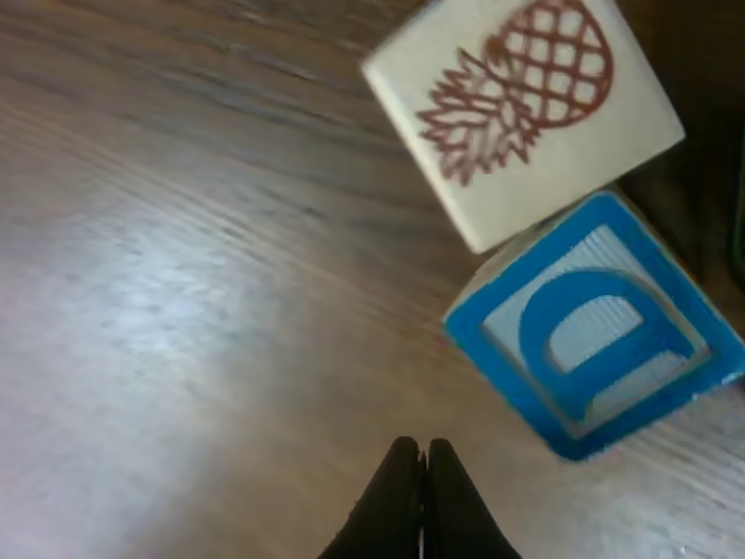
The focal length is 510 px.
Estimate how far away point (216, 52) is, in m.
0.109
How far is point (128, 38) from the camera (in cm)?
11.5
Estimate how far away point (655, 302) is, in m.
0.066
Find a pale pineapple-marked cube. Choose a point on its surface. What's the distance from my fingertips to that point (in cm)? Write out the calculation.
Where the fingertips would meet: at (418, 462), depth ≈ 9.5 cm
Pale pineapple-marked cube: at (514, 83), depth ≈ 6.4 cm
Ahead = object depth − fingertip depth = 6.4 − 9.5 = -3.1 cm
Right of the fingertips ≈ 1.2 cm
Down from the fingertips ≈ -6.0 cm
Total distance = √(ahead² + right² + down²) = √((-3.1)² + 1.2² + (-6.0)²) = 6.9 cm
